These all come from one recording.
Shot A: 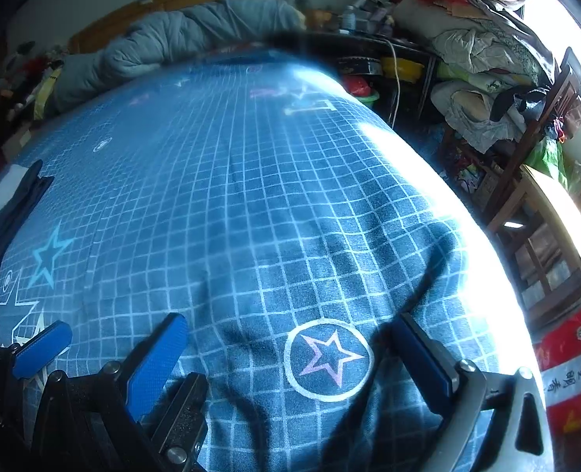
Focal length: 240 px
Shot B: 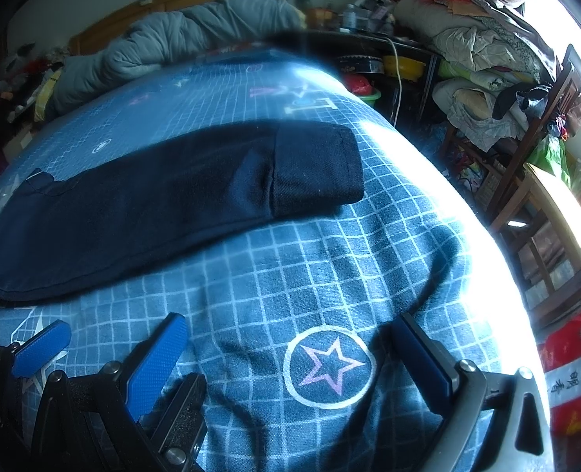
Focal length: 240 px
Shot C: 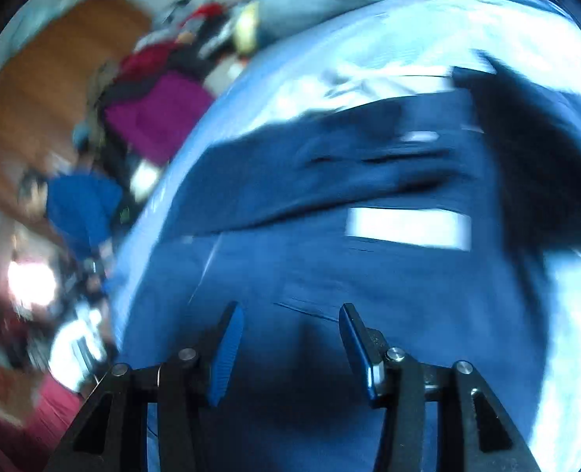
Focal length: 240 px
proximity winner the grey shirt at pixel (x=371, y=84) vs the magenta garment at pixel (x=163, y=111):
the grey shirt
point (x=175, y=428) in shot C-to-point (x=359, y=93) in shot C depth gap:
9.2 inches
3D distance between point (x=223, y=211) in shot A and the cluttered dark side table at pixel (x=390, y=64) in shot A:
53.4 inches
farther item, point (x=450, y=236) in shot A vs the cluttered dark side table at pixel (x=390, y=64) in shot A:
the cluttered dark side table at pixel (x=390, y=64) in shot A
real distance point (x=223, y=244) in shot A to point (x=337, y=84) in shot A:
15.7 inches
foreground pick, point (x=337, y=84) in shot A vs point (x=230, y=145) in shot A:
point (x=230, y=145) in shot A
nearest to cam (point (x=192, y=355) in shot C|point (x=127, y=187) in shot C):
point (x=192, y=355) in shot C
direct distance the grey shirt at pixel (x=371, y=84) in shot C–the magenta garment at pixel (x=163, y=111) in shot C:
47.8 inches
